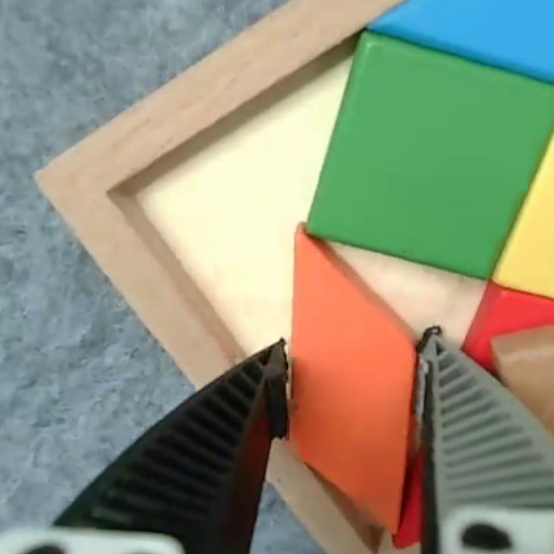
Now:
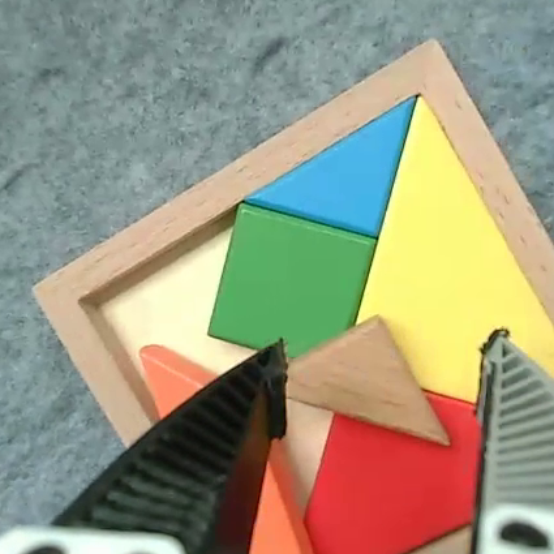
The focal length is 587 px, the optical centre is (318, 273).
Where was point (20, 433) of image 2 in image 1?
[43, 373]
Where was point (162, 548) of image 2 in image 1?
on the gripper
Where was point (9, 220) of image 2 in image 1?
out of view
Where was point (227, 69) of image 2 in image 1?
out of view
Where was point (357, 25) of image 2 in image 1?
out of view
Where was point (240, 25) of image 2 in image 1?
out of view
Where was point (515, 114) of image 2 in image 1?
out of view
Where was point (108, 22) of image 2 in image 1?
out of view
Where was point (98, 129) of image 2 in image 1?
out of view
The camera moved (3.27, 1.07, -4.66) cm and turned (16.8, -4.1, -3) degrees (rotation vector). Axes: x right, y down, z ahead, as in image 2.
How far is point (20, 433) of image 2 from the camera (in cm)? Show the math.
In image 1: (43, 373)
Lens distortion: small
Without the rotation = (43, 373) rotated by (-16.8, 4.1, 3) degrees = (60, 543)
Disparity in y = 543 - 433 = 110 px
Pixels from centre = 543 - 273 = 270 px
Depth = (focal length * move down - pixels from centre * move ahead) / disparity = (587 * 1.07 - 270 * (-4.66)) / 110 = (628.09 - (-1258.2)) / 110 = 1886.29 / 110 = 17.1 cm
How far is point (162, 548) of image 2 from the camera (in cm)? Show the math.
In image 1: it moves with the camera, so can't triangulate
Depth by eye: about 7.3 cm
